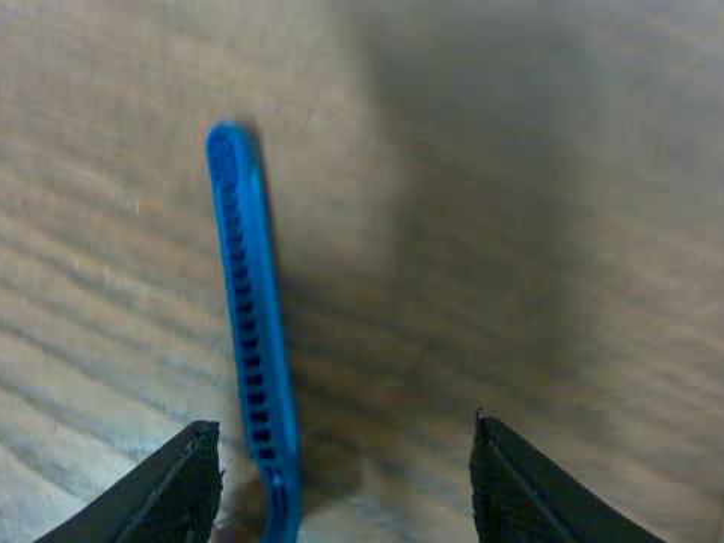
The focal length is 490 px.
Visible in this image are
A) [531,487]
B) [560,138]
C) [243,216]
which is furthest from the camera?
[560,138]

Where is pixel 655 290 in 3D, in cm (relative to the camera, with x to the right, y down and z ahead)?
(8.2, 0.5, 14.0)

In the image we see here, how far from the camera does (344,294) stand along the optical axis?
13.2 centimetres

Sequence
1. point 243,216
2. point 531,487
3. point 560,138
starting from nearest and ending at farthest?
point 531,487 < point 243,216 < point 560,138

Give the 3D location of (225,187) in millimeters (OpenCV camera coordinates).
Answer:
(-35, -22, 125)

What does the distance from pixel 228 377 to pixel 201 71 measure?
87mm

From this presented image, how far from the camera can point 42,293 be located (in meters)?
0.124

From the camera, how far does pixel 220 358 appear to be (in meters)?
0.126

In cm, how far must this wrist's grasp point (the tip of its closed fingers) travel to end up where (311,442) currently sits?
3.2

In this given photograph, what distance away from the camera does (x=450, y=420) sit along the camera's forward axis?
0.129 metres

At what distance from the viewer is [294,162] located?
0.448ft

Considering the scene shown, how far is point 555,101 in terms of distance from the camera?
5.80 inches

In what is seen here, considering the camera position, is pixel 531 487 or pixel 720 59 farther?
pixel 720 59

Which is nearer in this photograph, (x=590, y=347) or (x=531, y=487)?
(x=531, y=487)

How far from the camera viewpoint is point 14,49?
0.441 ft

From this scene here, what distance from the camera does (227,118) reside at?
137 millimetres

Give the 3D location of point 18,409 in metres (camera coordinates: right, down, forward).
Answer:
(-0.087, 0.035, 0.119)

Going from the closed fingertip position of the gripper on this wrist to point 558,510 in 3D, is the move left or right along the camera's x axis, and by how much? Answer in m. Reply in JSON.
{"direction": "right", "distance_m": 0.031}

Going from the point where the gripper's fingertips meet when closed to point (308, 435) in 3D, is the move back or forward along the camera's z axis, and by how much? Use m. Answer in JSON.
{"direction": "forward", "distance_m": 0.030}

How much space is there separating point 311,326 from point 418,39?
90 millimetres

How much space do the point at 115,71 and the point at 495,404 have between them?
14.1 centimetres

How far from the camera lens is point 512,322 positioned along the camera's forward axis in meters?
0.135

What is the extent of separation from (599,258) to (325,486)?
0.097 m

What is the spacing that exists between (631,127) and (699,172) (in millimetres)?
24

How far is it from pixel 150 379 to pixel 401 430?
0.218ft

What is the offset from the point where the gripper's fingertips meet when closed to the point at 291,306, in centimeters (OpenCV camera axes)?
(-1.3, -2.5, 3.5)

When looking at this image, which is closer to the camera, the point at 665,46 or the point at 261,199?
the point at 261,199
